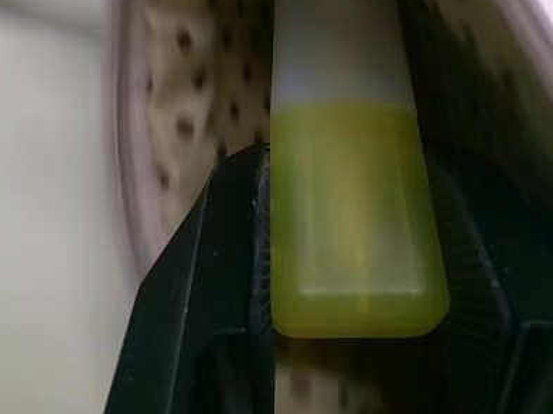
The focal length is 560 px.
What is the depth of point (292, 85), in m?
0.091
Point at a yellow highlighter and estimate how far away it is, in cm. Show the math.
Pixel: (347, 144)
Edge pixels: (272, 105), (413, 102)
Size in pixels = √((413 − 272)² + (105 − 102)²) = 141 px
Physical size ≈ 2.3 cm
Depth = focal length × physical size ÷ size in pixels = 560 × 2.3 ÷ 141 = 9.1 cm
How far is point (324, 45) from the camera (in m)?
0.093
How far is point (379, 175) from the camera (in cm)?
8.2
